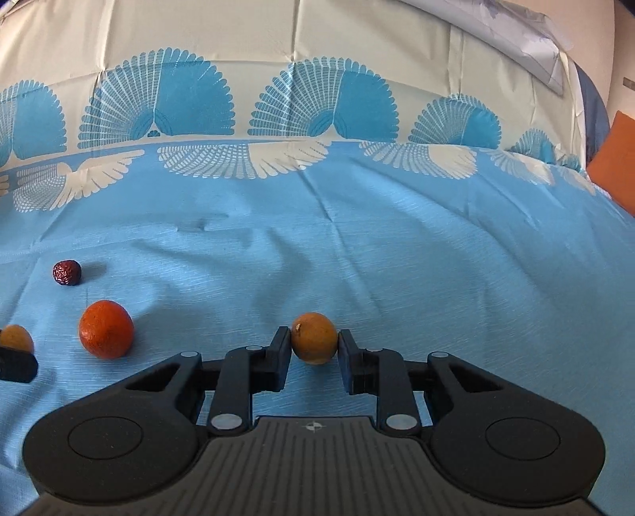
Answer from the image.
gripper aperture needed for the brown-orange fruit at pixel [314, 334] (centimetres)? approximately 2 centimeters
